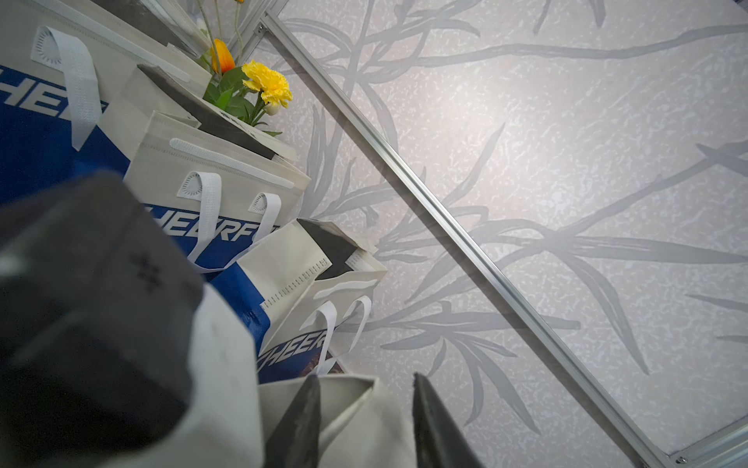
(1) If the end effector travels 150 mm straight along where it's pointed, does it stop short of the white strap at 58,49? Answer in JSON.
Solution: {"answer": true}
(2) Report the horizontal and vertical correction that brings the gripper in line with the white strap at 58,49. Give it in millimetres. Answer in JSON. Positive means right and up.
Solution: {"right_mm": -286, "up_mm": 123}
